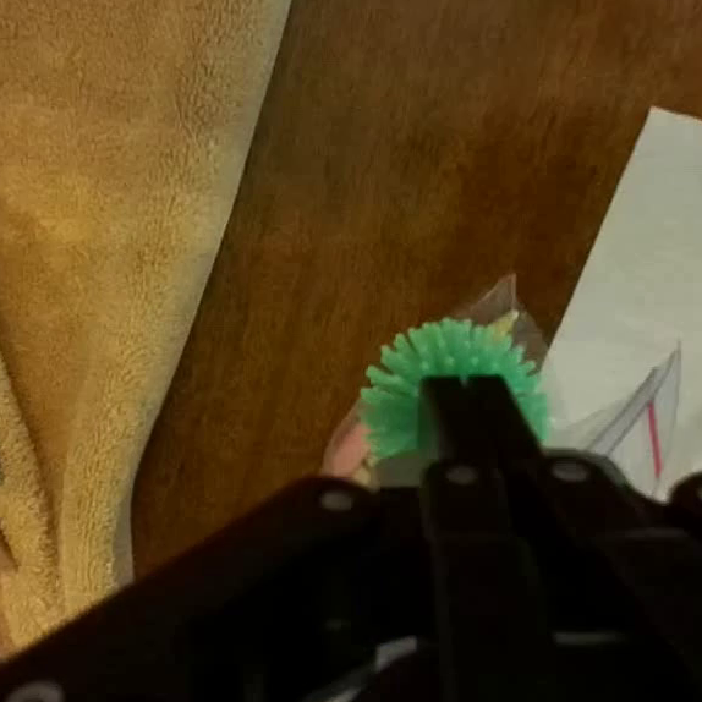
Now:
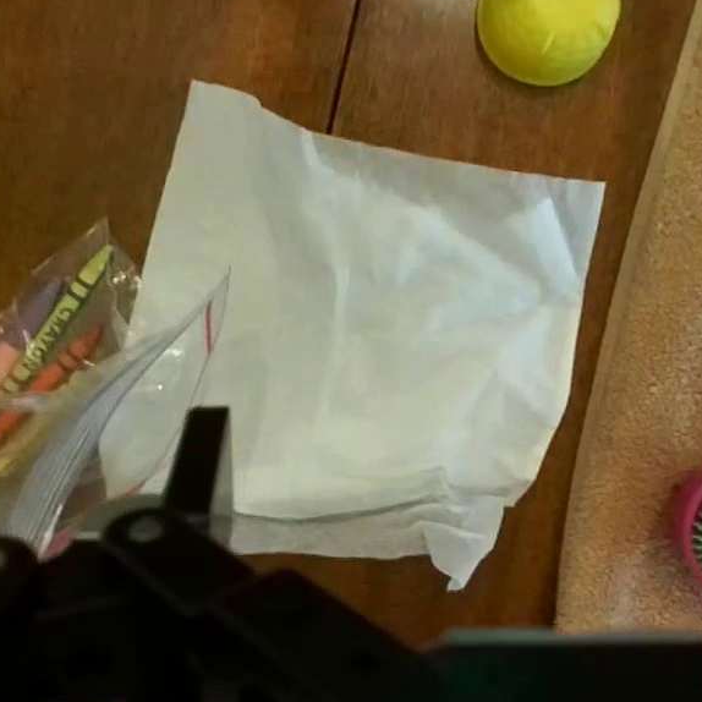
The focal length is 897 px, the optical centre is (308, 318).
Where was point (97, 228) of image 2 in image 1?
[501, 286]
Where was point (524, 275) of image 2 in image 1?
out of view
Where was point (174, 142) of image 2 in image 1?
[614, 186]
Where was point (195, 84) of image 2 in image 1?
[654, 113]
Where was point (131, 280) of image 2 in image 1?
[536, 354]
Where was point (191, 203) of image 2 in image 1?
[627, 266]
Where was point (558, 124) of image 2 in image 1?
out of view
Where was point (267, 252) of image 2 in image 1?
out of view
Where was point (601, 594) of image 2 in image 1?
out of view
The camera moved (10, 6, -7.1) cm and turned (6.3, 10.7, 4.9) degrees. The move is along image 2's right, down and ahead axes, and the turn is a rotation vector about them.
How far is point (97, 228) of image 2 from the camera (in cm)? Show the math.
Same point in image 1: (501, 286)
Lens distortion: small
Without the rotation = (501, 286) rotated by (-6.3, -10.7, -4.9) degrees = (332, 376)
Parallax in x = 332 - 97 = 235 px
Pixels from centre = 332 - 308 = 24 px
Depth = (focal length * move right - pixels from centre * move ahead) / parallax = (897 * 10 - 24 * (-7.1)) / 235 = (8970 - (-170.4)) / 235 = 9140.4 / 235 = 38.9 cm
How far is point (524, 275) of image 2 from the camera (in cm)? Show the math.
Same point in image 1: out of view, so can't triangulate
Depth: about 37.7 cm
